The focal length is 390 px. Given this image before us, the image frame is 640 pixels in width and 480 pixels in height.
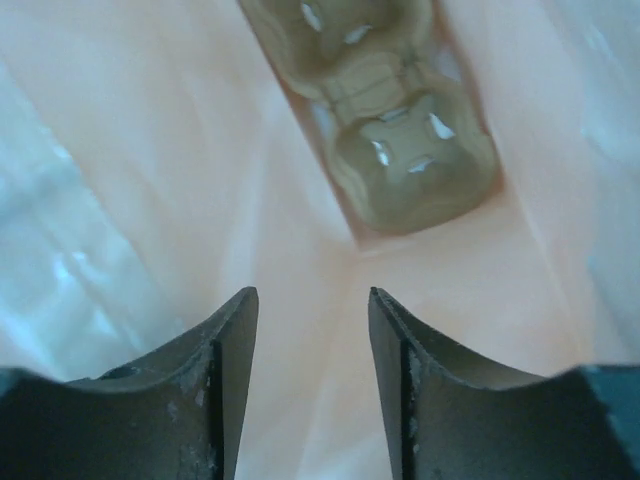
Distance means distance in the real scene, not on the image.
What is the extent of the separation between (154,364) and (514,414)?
65mm

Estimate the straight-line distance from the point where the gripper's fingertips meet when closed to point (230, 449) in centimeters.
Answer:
6.2

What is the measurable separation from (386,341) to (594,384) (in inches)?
3.18

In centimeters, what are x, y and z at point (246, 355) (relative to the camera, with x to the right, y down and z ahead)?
(-2.3, 3.7, 12.6)

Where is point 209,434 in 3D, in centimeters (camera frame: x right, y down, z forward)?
(-2.3, 4.1, 8.3)

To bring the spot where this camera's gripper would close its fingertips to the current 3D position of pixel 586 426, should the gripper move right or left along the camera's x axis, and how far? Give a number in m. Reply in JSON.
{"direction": "right", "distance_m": 0.027}

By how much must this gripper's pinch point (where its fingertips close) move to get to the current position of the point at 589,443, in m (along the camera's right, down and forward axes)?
(0.027, -0.002, -0.114)

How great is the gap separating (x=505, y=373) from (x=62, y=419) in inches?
2.67

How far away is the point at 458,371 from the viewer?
73 millimetres

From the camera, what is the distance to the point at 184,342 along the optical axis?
93 millimetres

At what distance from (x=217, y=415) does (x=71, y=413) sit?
5.2cm

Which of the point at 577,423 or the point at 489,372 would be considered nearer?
the point at 577,423

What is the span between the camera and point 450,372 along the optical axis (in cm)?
7.2

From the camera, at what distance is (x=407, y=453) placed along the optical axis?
0.089 m

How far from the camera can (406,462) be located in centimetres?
9.0

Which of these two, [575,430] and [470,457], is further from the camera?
[470,457]

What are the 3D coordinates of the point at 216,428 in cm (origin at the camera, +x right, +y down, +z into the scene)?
(-2.3, 4.3, 8.8)

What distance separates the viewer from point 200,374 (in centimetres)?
7.7

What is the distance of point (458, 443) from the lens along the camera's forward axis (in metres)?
0.060

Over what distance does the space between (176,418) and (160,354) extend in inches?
0.96

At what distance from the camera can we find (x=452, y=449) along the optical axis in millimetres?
63

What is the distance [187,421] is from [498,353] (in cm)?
17.4

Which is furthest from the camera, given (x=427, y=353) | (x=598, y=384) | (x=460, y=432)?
(x=427, y=353)

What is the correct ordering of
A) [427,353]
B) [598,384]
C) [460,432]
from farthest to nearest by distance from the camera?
[427,353], [460,432], [598,384]

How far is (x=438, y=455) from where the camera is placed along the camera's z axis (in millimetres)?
68
